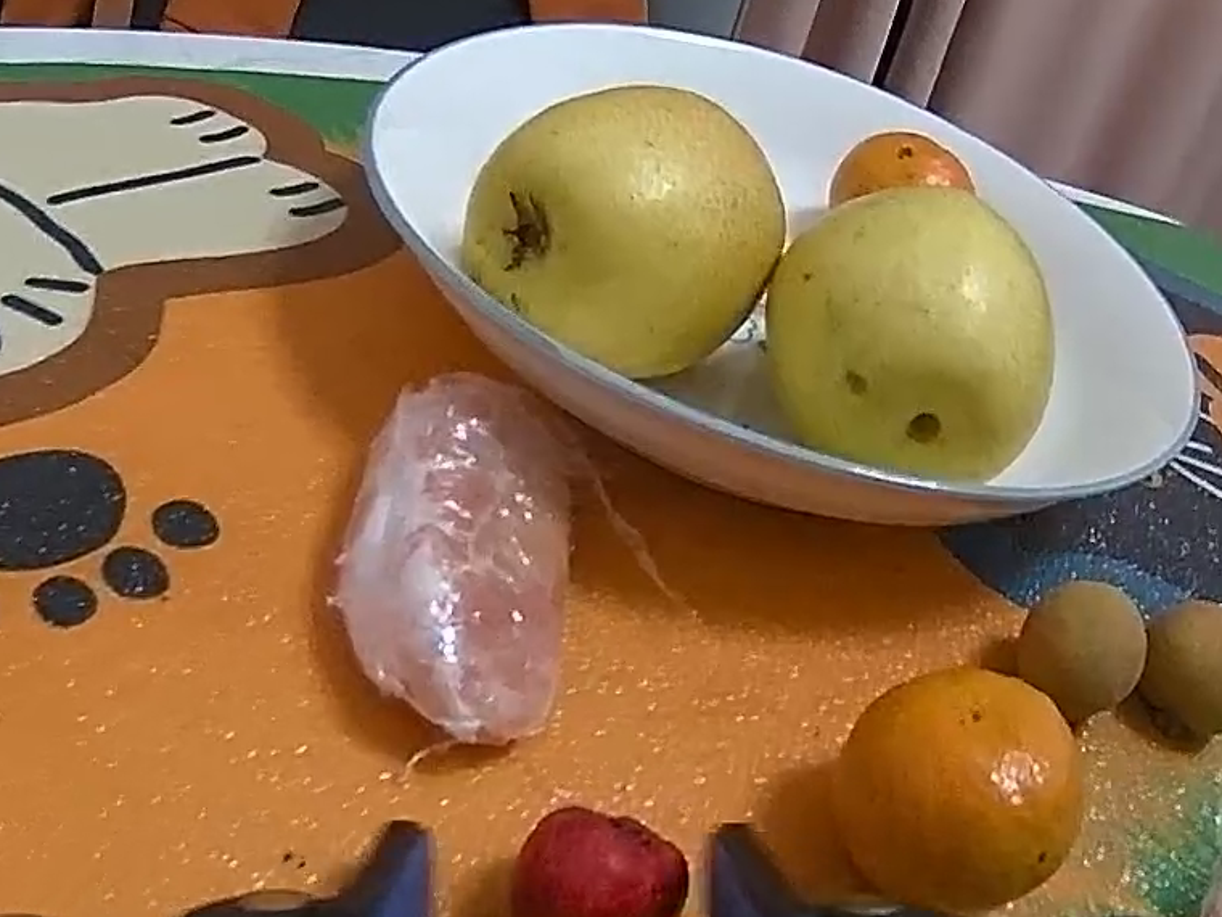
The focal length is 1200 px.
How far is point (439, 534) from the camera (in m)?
0.19
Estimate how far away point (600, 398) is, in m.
0.21
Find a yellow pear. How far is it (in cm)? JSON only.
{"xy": [627, 217], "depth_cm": 21.2}
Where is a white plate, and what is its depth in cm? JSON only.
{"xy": [1118, 420], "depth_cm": 25.8}
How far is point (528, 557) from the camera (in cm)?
20.2
